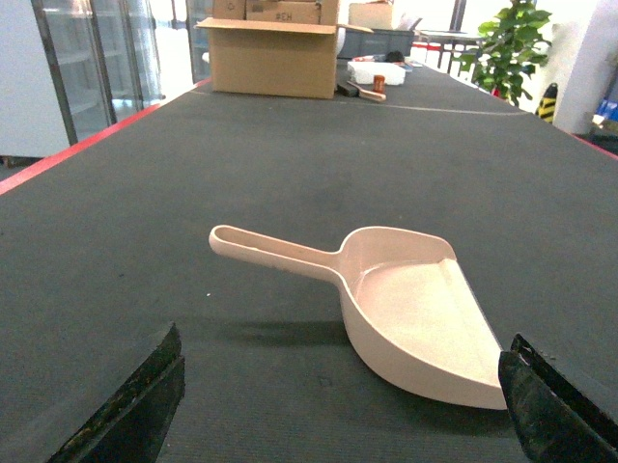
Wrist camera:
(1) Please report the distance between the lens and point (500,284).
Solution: 474 millimeters
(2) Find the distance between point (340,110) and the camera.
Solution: 1404 millimeters
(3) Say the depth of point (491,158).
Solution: 923 millimeters
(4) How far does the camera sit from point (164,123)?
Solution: 1138 millimeters
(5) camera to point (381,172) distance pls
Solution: 834 millimeters
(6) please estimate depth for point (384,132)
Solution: 1132 millimeters
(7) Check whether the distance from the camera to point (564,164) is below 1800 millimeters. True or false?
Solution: true
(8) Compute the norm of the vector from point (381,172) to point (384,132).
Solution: 347 millimeters
